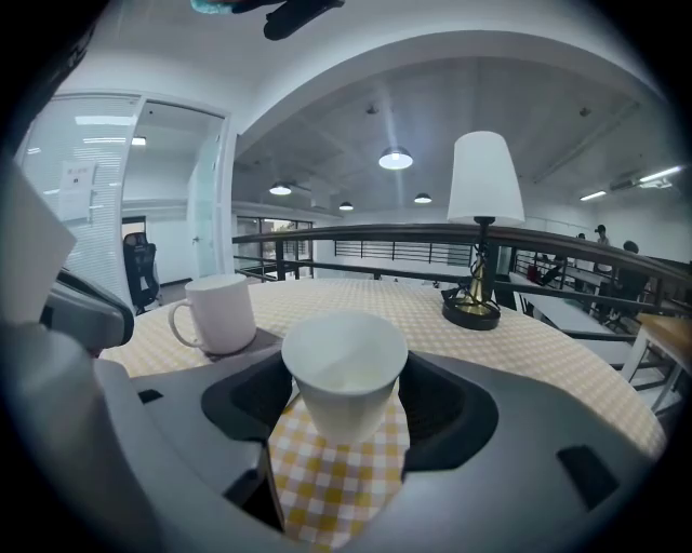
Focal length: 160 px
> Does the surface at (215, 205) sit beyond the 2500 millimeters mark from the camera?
nope
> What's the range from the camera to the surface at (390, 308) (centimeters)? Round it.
39 centimeters.
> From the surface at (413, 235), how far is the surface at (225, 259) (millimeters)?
I'd say 1717 millimeters.
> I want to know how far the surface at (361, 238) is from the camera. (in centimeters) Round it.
Close to 82 centimeters.
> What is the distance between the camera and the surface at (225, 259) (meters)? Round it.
Around 1.44 meters.
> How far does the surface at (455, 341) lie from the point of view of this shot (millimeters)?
Roughly 237 millimeters.
